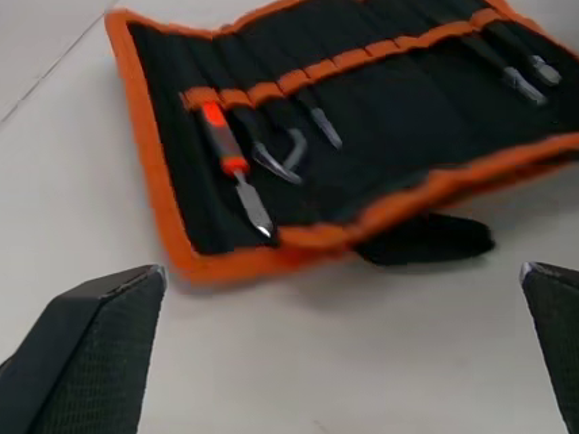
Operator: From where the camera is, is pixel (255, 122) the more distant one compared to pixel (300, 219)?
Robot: Yep.
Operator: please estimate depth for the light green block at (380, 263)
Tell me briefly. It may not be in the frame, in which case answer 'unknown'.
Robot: unknown
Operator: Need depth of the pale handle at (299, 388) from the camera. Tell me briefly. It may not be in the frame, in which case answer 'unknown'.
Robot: unknown
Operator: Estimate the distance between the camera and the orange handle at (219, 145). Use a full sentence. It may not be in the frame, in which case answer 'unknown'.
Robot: The camera is separated from the orange handle at (219, 145) by 0.22 m.
